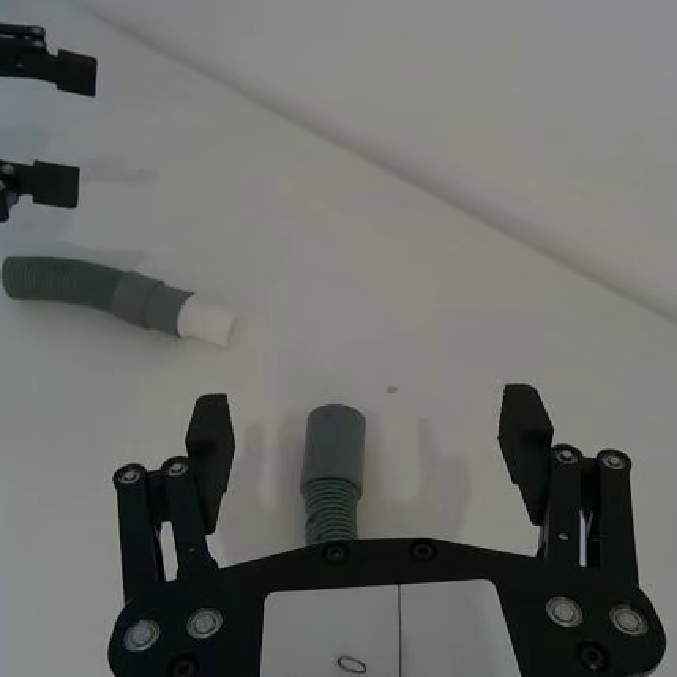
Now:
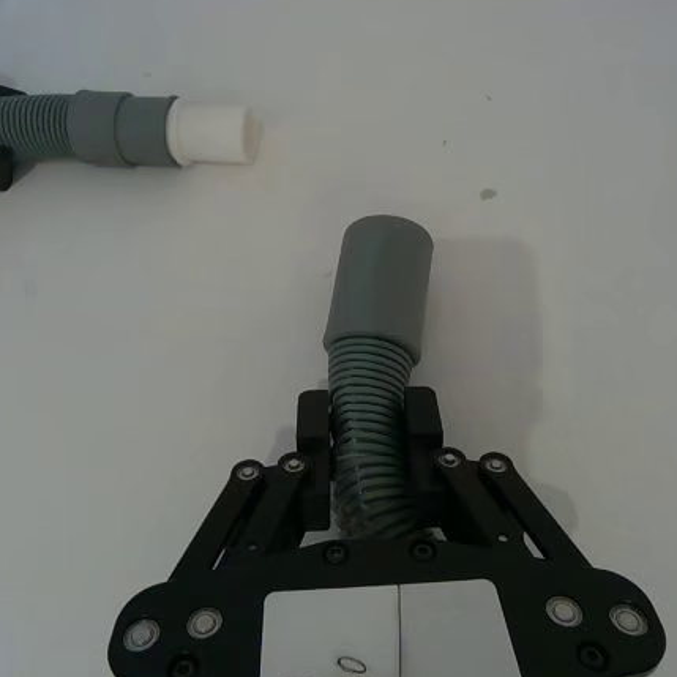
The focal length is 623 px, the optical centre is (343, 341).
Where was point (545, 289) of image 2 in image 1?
[416, 458]
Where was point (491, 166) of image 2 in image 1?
[392, 372]
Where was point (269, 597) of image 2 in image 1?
on the gripper
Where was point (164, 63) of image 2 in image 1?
[176, 258]
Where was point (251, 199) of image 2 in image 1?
[230, 368]
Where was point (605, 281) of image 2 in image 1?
[453, 458]
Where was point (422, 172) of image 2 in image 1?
[347, 369]
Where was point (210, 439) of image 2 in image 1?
hidden
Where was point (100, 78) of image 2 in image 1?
[126, 258]
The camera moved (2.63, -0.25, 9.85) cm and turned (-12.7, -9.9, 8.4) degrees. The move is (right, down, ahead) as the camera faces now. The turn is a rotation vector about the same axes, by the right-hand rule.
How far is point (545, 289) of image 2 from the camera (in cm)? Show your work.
Match in image 1: (416, 458)
Lens distortion: small
With the camera's turn undone = (416, 458) rotated by (12.7, 9.9, -8.4) degrees = (533, 300)
Disparity in x = 533 - 545 = -12 px
Pixels from centre = 533 - 343 = 190 px
Depth = (focal length · move right - pixels from centre · move ahead) / disparity = (623 · 2.63 - 190 · 9.85) / (-12) = (1638.49 - 1871.5) / (-12) = -233.01 / (-12) = 19.4 cm
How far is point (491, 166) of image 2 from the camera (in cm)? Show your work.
Match in image 1: (392, 372)
Lens distortion: small
With the camera's turn undone = (392, 372) rotated by (12.7, 9.9, -8.4) degrees = (498, 216)
Disparity in y = 216 - 166 = 50 px
Pixels from centre = 216 - 341 = -125 px
Depth = (focal length · move down - pixels from centre · move ahead) / disparity = (623 · (-0.25) - (-125) · 9.85) / 50 = (-155.75 - (-1231.25)) / 50 = 1075.5 / 50 = 21.5 cm
